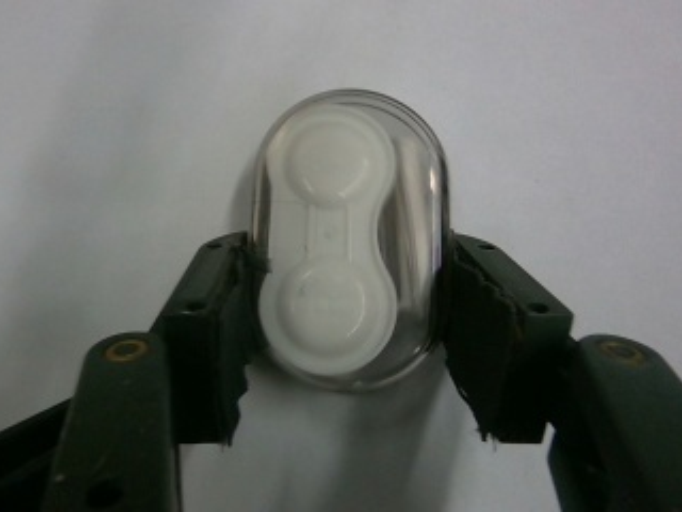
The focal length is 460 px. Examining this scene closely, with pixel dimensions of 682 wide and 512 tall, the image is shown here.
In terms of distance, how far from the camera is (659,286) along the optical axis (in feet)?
0.389

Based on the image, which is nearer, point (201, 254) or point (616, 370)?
point (616, 370)

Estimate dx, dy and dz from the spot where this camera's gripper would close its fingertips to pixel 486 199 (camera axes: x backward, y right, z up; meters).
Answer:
(-0.005, 0.036, 0.022)

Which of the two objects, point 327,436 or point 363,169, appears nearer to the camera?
point 363,169

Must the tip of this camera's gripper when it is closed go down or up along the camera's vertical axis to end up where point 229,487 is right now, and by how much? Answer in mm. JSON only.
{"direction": "down", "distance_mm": 43}

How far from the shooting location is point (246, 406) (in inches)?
4.04

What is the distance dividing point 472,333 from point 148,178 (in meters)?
0.083

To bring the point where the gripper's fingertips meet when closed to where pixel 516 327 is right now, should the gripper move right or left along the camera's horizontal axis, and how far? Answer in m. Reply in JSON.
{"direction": "right", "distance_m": 0.026}

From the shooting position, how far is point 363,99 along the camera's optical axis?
10.5cm

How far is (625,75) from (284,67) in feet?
0.301

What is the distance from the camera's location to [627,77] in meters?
0.131

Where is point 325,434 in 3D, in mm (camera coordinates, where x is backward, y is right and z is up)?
(-103, -4, -40)

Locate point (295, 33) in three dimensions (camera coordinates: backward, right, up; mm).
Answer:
(-124, -13, 60)

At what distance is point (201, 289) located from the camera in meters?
0.075

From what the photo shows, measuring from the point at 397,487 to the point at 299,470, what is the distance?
2.2cm

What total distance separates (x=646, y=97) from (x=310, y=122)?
0.100 meters

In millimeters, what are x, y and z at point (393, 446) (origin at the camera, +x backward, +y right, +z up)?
(-104, 11, -42)

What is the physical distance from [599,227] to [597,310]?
2.1 centimetres

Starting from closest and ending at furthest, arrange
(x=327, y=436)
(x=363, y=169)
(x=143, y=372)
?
(x=143, y=372), (x=363, y=169), (x=327, y=436)

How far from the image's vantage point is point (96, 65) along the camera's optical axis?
117 mm

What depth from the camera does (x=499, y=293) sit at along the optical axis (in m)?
0.075

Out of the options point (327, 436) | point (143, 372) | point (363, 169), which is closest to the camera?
point (143, 372)

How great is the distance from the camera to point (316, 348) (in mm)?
76

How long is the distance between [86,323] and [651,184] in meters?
0.144

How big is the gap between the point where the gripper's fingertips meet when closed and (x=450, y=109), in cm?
5.5

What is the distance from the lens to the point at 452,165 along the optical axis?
0.394ft

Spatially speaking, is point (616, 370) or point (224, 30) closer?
point (616, 370)
